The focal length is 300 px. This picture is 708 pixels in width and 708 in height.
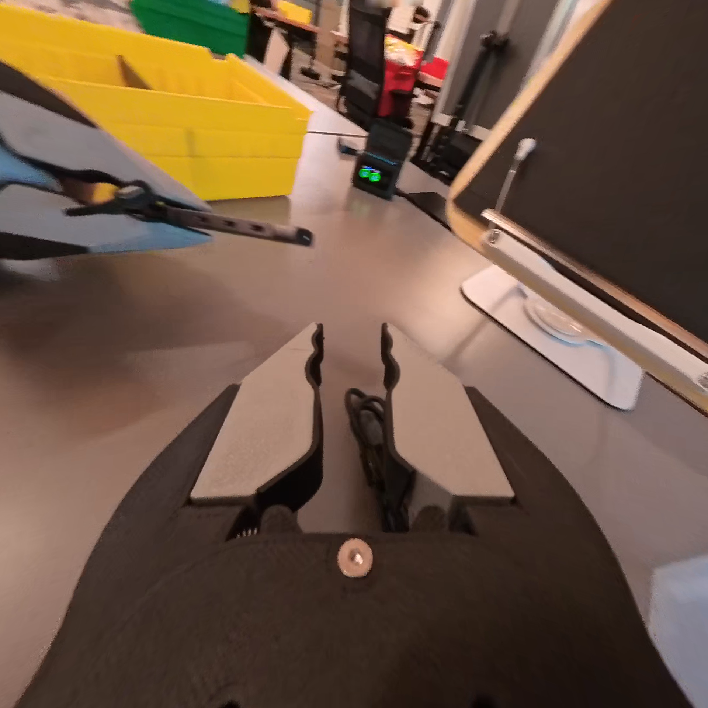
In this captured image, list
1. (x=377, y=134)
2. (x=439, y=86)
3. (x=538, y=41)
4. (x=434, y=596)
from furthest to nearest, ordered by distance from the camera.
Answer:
(x=439, y=86) > (x=538, y=41) > (x=377, y=134) > (x=434, y=596)

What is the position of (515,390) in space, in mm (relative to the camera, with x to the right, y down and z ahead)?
(157, 35, 289)

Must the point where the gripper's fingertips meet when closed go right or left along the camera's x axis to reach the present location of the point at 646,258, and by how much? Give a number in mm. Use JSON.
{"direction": "right", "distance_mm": 235}

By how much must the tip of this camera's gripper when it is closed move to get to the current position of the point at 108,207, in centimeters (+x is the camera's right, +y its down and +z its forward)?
(-13.4, -6.6, 1.0)

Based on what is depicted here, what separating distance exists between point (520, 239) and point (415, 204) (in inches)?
12.03

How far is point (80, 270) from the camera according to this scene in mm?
242

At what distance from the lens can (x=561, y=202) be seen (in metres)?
0.263

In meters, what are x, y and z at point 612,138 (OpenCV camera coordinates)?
(0.216, -0.180, 0.248)

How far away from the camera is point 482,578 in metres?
0.047

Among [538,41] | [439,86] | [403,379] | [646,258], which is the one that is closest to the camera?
[403,379]

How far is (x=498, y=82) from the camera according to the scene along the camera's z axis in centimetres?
62.7

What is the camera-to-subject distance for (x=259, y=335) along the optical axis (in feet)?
0.816

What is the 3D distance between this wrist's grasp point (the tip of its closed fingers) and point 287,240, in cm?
5.6

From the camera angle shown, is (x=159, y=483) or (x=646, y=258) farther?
(x=646, y=258)

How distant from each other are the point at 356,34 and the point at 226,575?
297.9cm

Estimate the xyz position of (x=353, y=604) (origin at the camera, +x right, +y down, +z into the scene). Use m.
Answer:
(0.000, 0.038, 0.045)

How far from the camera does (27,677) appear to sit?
112mm

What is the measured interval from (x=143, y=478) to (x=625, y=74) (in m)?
0.414

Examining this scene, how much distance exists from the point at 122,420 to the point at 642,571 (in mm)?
356

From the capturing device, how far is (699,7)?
22.7cm

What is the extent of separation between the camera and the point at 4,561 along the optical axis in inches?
5.11

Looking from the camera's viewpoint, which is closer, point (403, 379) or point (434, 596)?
point (434, 596)

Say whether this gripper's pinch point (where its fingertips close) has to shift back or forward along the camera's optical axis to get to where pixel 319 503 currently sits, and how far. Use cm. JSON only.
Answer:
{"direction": "forward", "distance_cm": 2.6}

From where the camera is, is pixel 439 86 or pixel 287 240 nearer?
pixel 287 240

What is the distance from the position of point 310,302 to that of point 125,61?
1.230ft

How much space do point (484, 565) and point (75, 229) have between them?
23.1 cm

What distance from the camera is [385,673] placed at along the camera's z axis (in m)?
0.038
